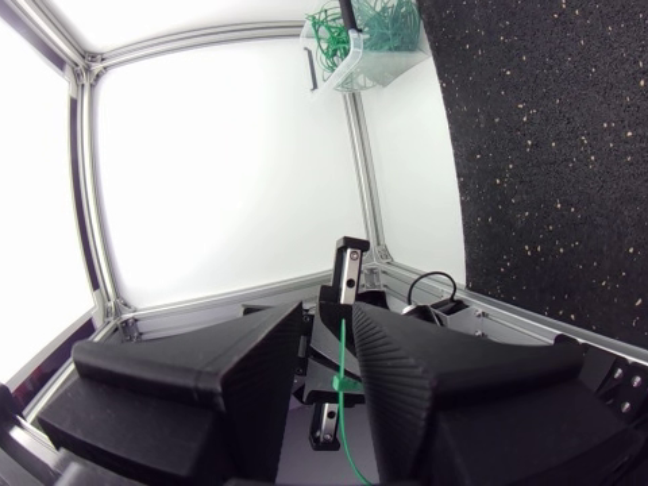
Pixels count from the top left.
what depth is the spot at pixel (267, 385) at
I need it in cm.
About 6.7 cm
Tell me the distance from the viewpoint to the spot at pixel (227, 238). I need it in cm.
About 76.4 cm
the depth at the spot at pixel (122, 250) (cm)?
About 68.5 cm
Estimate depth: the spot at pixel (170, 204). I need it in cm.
About 71.2 cm
